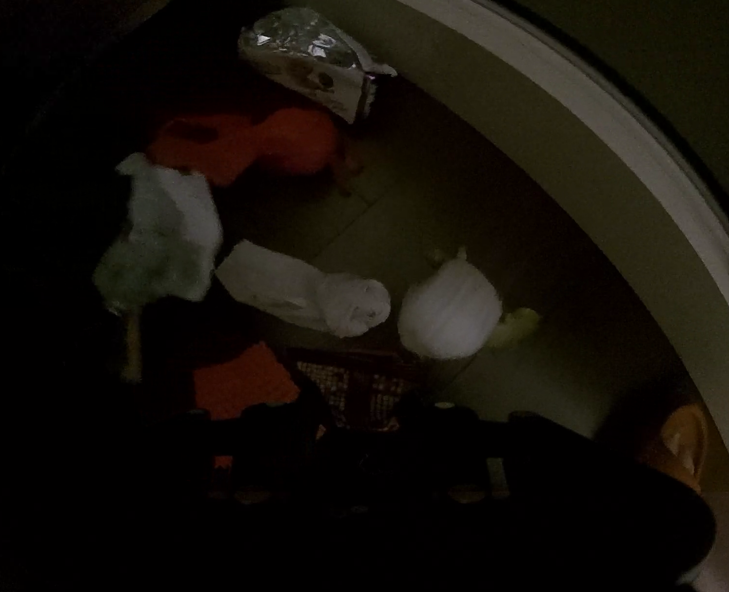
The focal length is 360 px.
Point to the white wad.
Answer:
(165, 237)

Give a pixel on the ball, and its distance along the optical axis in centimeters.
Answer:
(447, 310), 23.5 centimeters

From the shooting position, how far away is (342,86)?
0.255 meters

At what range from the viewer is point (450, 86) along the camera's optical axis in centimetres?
26.2

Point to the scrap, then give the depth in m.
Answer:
(311, 290), 0.279 m

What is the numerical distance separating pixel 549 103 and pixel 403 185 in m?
0.127

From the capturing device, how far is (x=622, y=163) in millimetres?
176

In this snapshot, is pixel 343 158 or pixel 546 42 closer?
pixel 546 42

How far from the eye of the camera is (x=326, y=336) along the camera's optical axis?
27.0 cm

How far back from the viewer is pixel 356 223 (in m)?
0.279

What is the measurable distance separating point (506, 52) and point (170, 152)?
273 mm

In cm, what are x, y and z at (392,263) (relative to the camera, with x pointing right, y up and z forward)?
(2.1, 2.4, 27.3)

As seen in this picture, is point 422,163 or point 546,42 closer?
point 546,42

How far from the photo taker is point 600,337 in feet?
0.806

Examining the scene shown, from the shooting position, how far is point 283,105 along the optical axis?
0.293 metres

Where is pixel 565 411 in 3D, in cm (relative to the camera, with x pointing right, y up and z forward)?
(15.7, -8.9, 24.5)

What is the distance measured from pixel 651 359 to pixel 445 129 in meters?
0.259

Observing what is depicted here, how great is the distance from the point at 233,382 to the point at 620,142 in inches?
12.99

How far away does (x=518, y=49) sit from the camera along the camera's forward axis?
0.620ft
